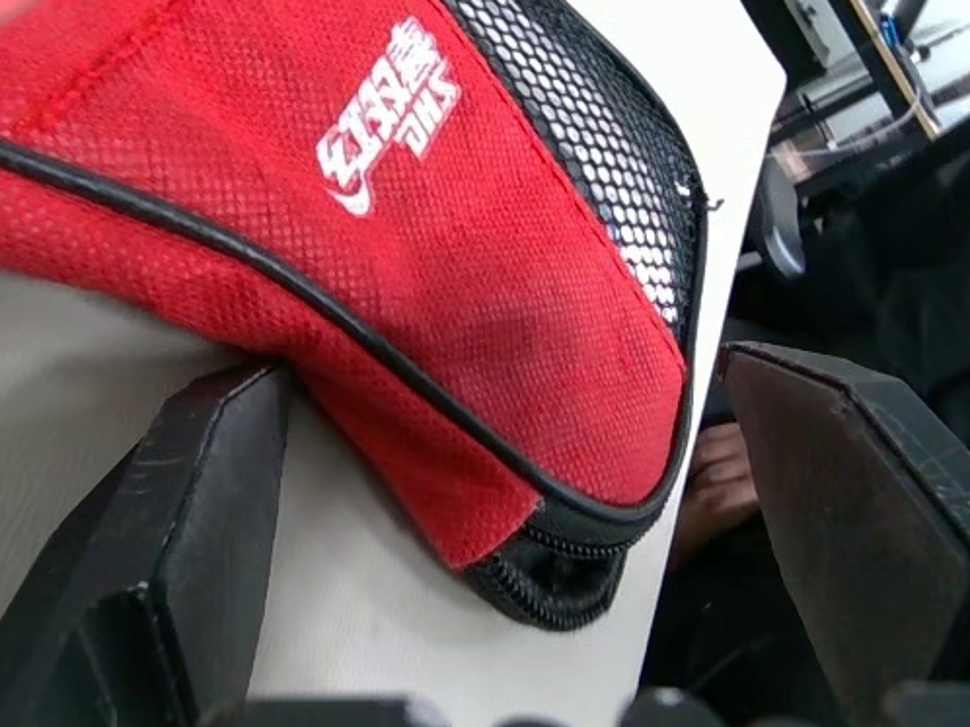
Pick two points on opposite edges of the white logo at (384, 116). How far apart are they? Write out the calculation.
Physical size ≈ 1.4 cm
Edges: (354, 97), (428, 145)
Apparent size = √((428 − 354)² + (145 − 97)²) = 88 px
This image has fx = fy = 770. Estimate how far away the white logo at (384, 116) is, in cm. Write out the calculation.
Distance from the camera = focal length × physical size / apparent size = 770 × 1.4 / 88 = 12.2 cm
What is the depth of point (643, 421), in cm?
13.6
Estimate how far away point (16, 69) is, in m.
0.08
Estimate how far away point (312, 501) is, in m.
0.10
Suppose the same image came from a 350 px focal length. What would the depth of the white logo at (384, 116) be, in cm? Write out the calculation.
Distance from the camera = focal length × physical size / apparent size = 350 × 1.4 / 88 = 5.6 cm
